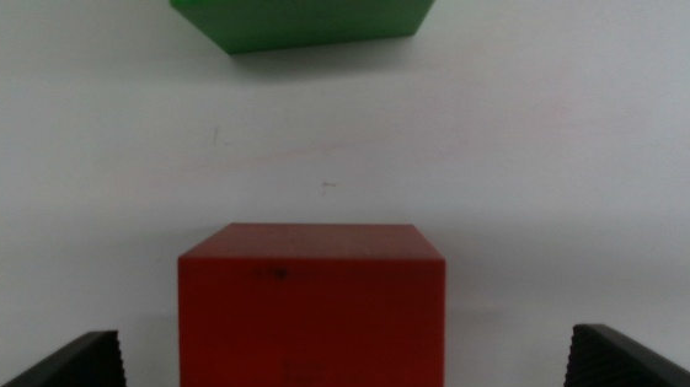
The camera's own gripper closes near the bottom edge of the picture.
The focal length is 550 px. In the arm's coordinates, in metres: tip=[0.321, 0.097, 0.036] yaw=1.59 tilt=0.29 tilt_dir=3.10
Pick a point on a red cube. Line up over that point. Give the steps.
Red cube: at (310, 332)
Where the gripper would land: (352, 373)
Offset right in the image: about -0.009 m
Offset up in the image: about 0.015 m
Image right, in the arm's axes = (cos(yaw), sin(yaw)) = (cos(1.59), sin(1.59)) = (-0.019, 1.000)
Image up, in the arm's axes = (-sin(yaw), cos(yaw)) = (-1.000, -0.019)
Move = offset right * image right + offset up * image up = -0.009 * (-0.019, 1.000) + 0.015 * (-1.000, -0.019) = (-0.015, -0.009) m
Goal = tip + move = (0.321, 0.097) + (-0.015, -0.009) = (0.306, 0.088) m
Distance to move = sqrt((-0.015)^2 + (-0.009)^2) = 0.017 m
Lined up already (within 0.02 m)? 0.017 < 0.02, so yes
